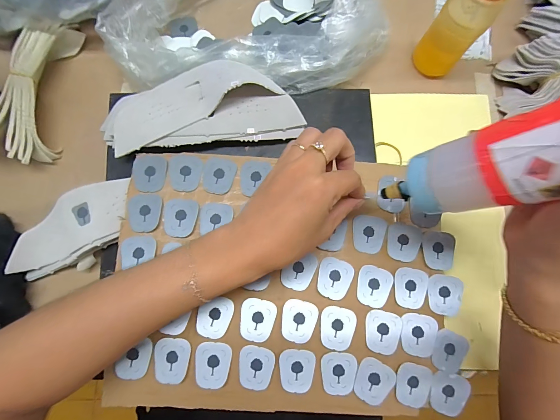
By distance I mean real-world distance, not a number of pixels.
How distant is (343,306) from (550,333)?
0.149m

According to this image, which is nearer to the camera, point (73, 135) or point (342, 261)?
point (342, 261)

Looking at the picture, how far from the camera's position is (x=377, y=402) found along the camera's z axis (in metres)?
0.261

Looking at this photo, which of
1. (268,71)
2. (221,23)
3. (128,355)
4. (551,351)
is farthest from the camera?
(221,23)

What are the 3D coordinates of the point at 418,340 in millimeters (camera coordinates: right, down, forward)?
(135, 127, 270)

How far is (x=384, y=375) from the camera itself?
10.40 inches

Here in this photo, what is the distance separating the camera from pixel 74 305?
20.0 centimetres

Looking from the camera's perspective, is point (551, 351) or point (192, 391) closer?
point (551, 351)

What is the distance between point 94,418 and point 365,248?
4.046 ft

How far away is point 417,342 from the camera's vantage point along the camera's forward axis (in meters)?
0.270

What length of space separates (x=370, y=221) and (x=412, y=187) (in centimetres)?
10.1

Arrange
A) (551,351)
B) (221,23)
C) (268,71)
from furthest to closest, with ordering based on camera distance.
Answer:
(221,23), (268,71), (551,351)

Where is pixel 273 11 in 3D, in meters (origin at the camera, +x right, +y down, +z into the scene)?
(-0.009, -0.255, 0.356)

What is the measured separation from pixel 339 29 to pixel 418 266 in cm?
27.0

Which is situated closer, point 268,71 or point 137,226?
point 137,226

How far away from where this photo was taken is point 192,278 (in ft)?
0.652

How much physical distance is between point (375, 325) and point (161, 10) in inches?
16.54

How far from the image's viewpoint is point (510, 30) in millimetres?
357

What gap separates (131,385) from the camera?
0.259 meters

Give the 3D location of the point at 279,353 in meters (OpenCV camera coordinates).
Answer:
(-0.001, 0.138, 0.265)

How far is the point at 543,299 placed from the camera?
0.181 m

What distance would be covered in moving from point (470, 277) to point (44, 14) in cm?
56.7

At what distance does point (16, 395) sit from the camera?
0.177m
